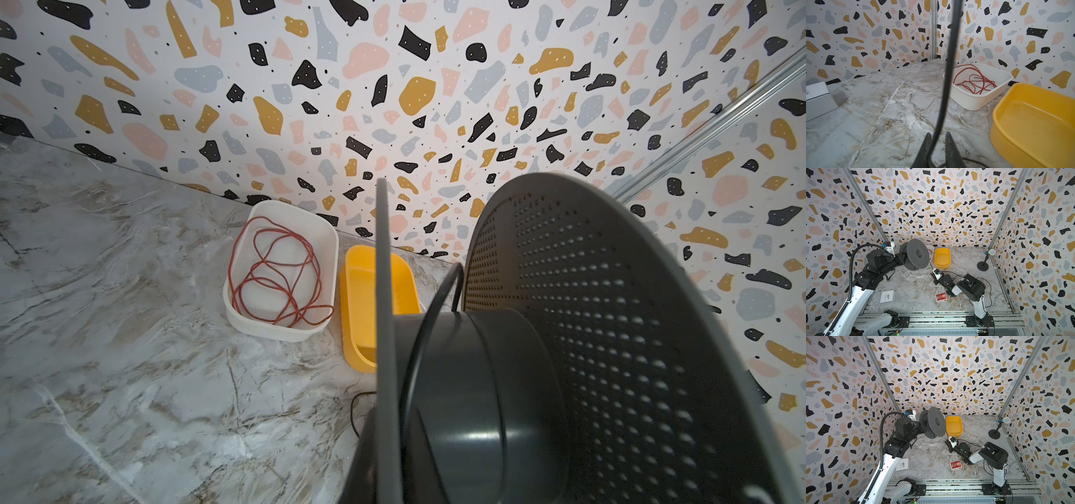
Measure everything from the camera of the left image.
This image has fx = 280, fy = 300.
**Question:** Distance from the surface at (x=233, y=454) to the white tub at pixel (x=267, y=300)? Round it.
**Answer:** 21 cm

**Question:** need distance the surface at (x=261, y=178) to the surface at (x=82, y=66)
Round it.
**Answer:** 25 cm

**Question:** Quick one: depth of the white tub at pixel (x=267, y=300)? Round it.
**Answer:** 49 cm

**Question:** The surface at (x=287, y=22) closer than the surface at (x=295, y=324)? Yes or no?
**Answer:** Yes

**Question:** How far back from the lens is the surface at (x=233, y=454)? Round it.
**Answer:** 36 cm

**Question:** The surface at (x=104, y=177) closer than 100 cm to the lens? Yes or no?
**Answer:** Yes

